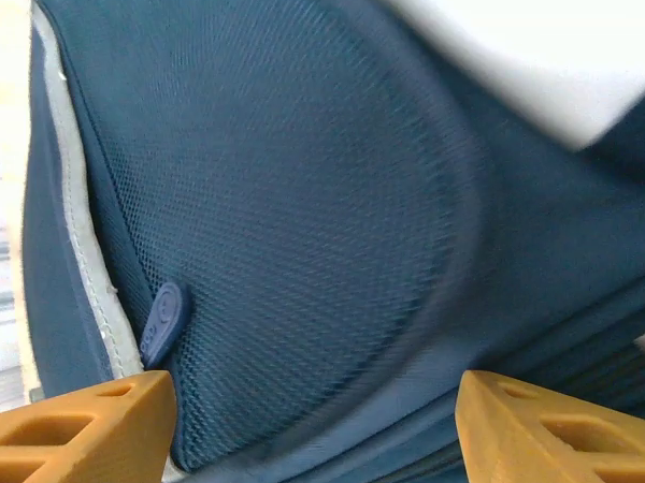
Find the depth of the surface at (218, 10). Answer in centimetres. 13.8 centimetres.
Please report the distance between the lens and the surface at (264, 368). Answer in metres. 0.113 metres.
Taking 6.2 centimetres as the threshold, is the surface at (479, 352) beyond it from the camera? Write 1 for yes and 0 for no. 1
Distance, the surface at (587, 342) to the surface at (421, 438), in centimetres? 4.1 centimetres.
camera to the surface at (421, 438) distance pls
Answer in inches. 3.8 inches.
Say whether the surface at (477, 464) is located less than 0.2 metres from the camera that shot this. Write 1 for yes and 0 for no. 1
